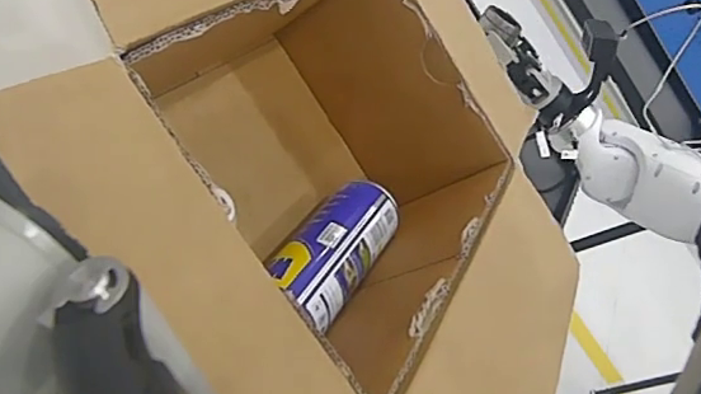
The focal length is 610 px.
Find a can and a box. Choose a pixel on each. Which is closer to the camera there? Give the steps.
Can: pixel (327, 258), depth ~ 45.6 cm
Box: pixel (281, 59), depth ~ 59.9 cm
Compare the depths: 45.6 < 59.9
Closer: can
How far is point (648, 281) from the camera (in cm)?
274.3
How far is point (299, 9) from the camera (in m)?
0.540
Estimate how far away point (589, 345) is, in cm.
214.5
